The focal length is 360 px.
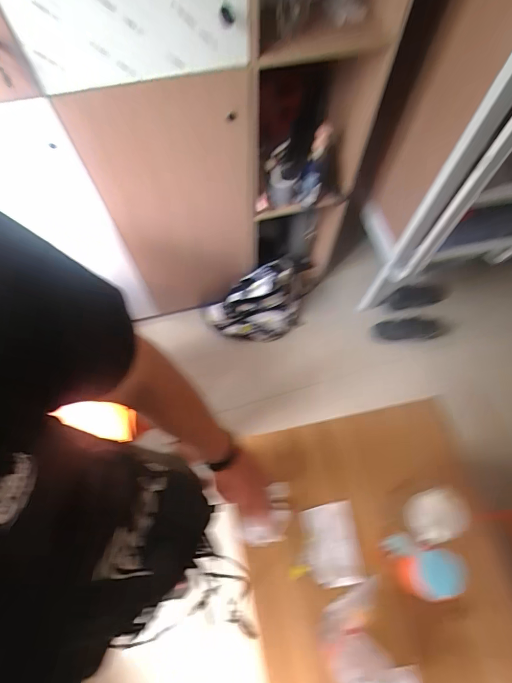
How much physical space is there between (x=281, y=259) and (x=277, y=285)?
0.167m

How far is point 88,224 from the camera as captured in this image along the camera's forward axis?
1.034 metres

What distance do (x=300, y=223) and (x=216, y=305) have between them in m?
0.525

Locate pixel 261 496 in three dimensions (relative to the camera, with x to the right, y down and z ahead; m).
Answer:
(0.011, 0.301, 0.702)

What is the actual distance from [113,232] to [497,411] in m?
2.510

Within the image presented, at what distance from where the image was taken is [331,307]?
178.7cm

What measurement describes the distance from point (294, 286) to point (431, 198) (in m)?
0.688

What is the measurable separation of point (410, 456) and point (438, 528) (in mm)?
217

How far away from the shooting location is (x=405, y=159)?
136.5 cm

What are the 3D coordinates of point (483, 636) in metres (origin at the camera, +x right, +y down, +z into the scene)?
(0.397, 0.514, 0.629)

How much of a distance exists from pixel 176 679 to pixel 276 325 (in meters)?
1.338

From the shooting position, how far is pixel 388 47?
864 mm

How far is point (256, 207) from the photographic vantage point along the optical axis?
1191 mm

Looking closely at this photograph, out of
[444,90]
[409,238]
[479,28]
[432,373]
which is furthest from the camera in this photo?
[432,373]

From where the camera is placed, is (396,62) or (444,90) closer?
(396,62)

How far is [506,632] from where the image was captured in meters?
0.618

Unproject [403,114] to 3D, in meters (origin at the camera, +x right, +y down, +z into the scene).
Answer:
(0.476, -0.731, 1.160)

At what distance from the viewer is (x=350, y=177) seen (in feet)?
4.121

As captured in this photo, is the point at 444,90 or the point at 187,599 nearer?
the point at 444,90

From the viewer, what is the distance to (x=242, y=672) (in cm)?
119.0

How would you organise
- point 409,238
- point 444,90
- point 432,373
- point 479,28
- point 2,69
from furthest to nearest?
1. point 432,373
2. point 409,238
3. point 444,90
4. point 479,28
5. point 2,69

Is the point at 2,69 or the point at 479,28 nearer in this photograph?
the point at 2,69

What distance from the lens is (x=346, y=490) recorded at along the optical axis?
29.36 inches
